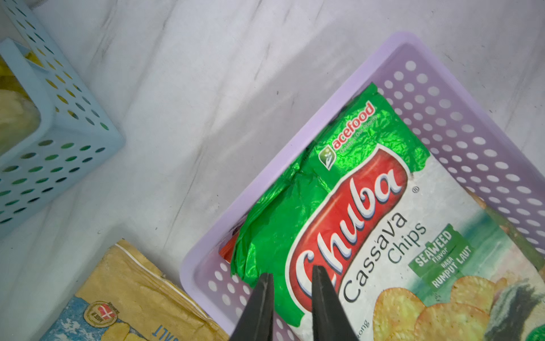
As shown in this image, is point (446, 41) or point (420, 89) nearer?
point (420, 89)

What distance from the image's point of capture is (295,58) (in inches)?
8.62

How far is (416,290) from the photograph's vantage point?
167 mm

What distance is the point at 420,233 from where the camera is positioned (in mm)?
172

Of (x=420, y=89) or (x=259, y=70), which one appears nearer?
(x=420, y=89)

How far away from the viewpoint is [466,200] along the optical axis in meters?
0.18

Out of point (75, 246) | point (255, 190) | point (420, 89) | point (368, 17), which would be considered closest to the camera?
point (255, 190)

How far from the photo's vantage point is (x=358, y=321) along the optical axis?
0.532 feet

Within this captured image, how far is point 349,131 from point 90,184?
0.869ft

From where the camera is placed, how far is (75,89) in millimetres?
173

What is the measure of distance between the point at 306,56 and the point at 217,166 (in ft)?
0.51

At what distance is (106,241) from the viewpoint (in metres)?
0.20

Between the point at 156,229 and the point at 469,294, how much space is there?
303 millimetres

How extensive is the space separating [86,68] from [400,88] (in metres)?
0.32

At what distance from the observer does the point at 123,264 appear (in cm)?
17.8

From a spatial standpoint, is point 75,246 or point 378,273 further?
point 75,246

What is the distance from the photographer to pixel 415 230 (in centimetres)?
17.2

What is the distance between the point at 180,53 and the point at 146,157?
112 millimetres

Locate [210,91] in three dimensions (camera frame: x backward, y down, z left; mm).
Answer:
(-211, -83, 79)

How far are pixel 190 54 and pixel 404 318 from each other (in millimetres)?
317

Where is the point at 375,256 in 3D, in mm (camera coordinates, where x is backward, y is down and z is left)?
(-169, 70, -82)

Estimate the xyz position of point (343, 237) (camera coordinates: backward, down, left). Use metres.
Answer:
(-0.165, 0.053, -0.053)

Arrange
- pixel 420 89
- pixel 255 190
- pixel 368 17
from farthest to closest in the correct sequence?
1. pixel 368 17
2. pixel 420 89
3. pixel 255 190
